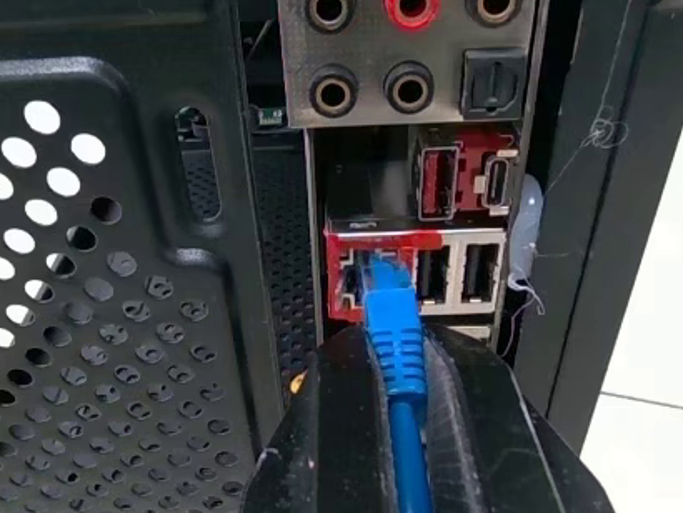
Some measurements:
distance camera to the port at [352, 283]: 12.1 cm
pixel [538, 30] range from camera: 9.8 cm
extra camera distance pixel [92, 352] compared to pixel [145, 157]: 2.2 cm
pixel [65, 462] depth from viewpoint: 13.9 cm
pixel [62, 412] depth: 13.0 cm
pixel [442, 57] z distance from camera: 9.9 cm
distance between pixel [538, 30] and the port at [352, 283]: 5.2 cm
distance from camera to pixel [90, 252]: 10.9 cm
